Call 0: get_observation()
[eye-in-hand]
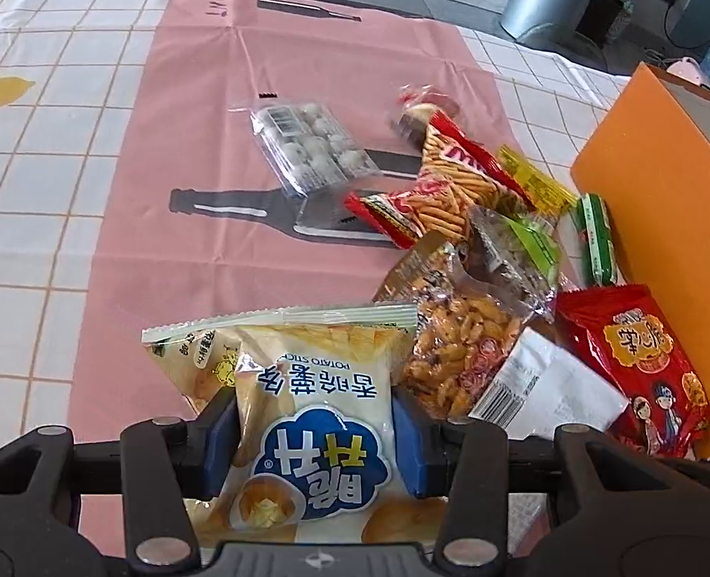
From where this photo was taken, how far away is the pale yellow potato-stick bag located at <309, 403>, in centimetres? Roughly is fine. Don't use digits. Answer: thirteen centimetres
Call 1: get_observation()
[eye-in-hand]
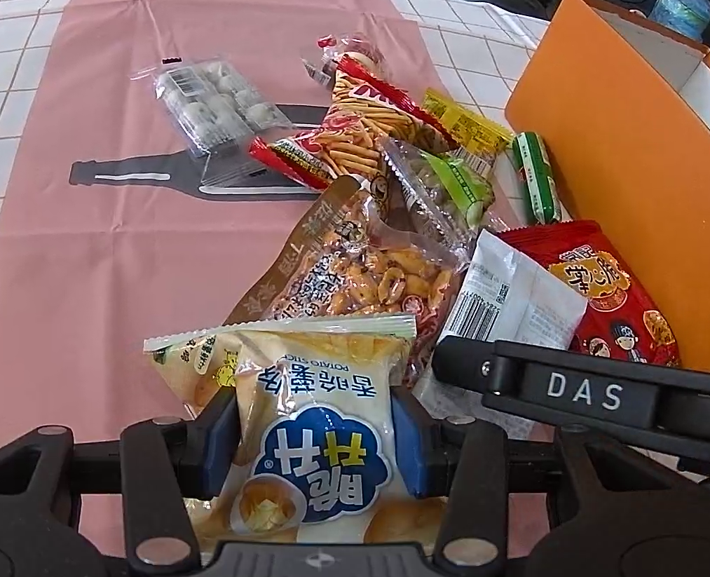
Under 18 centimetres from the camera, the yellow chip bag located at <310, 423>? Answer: yes
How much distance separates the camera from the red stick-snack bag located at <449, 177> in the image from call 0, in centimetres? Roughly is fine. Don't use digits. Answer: twenty-eight centimetres
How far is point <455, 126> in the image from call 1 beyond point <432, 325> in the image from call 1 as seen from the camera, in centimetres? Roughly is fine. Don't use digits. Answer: eleven centimetres
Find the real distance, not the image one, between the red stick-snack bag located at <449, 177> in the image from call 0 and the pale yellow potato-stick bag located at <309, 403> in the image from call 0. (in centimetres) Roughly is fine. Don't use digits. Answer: eighteen centimetres
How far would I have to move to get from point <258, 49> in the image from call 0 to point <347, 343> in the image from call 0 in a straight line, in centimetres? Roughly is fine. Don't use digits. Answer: thirty-one centimetres
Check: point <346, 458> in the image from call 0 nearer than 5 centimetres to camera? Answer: no
